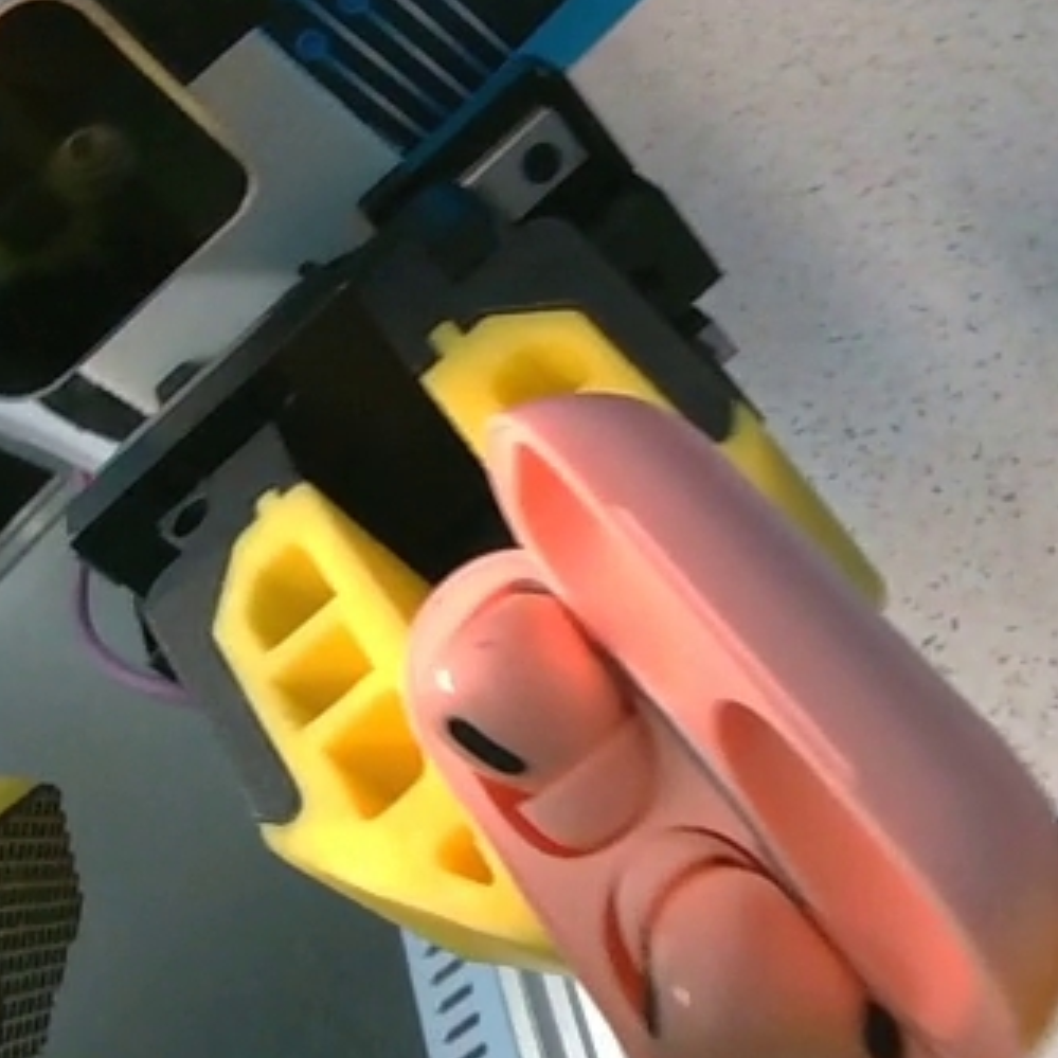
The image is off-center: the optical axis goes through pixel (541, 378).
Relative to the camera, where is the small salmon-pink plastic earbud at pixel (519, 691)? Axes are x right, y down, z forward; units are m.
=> [-0.002, 0.025, 0.099]
